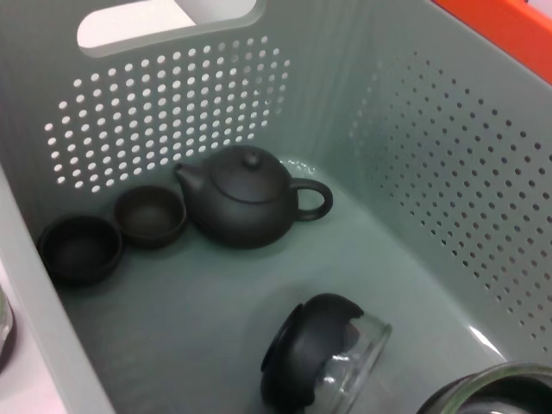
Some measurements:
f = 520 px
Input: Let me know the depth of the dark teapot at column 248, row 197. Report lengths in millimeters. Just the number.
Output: 342
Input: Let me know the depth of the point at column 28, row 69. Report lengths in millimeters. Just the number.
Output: 250
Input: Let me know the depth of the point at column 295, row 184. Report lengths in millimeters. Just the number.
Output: 371
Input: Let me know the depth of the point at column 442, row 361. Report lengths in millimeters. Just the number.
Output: 351
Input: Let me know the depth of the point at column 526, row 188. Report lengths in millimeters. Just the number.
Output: 301
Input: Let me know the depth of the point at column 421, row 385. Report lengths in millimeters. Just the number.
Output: 337
